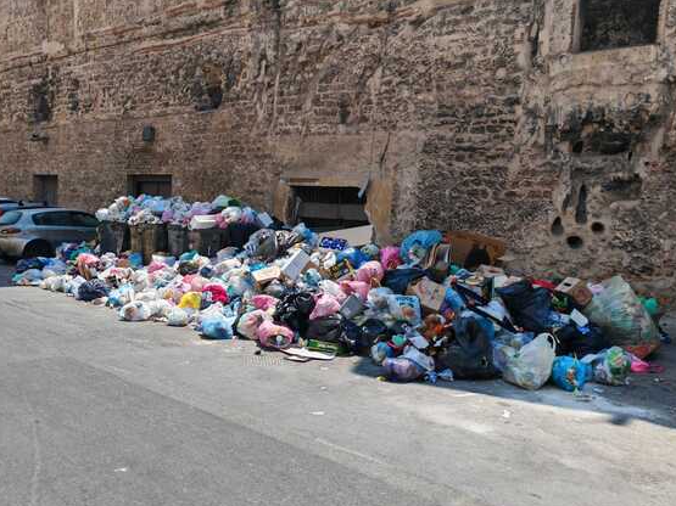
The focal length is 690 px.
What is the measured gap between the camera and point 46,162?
71.5 feet

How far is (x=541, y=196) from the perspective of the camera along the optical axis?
10.3 m

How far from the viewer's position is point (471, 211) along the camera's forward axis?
11167 mm

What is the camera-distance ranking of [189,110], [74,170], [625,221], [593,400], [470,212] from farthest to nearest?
[74,170], [189,110], [470,212], [625,221], [593,400]

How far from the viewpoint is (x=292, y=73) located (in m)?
14.0

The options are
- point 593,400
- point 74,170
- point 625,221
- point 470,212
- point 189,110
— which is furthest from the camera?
point 74,170

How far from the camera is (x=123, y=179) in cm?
1853

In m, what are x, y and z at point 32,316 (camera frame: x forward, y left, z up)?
(8.98, 4.01, -0.84)

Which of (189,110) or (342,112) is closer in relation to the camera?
(342,112)

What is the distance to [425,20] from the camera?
38.6 feet

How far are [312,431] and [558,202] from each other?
656 centimetres

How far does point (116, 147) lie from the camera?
61.6 ft

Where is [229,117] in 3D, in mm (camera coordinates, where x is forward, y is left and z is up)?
(15427, 2439, 3054)

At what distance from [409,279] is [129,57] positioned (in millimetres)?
13060

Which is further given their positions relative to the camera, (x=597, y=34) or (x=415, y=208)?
(x=415, y=208)

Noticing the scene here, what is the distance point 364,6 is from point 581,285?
282 inches

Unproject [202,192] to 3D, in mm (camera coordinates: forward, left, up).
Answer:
(16141, 3185, 1419)

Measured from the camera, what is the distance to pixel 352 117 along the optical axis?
507 inches

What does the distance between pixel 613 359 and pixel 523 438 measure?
6.98 ft

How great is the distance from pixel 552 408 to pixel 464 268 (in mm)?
4742

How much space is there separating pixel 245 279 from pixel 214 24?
8486 mm

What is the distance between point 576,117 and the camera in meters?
9.72

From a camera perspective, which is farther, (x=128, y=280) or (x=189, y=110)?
(x=189, y=110)
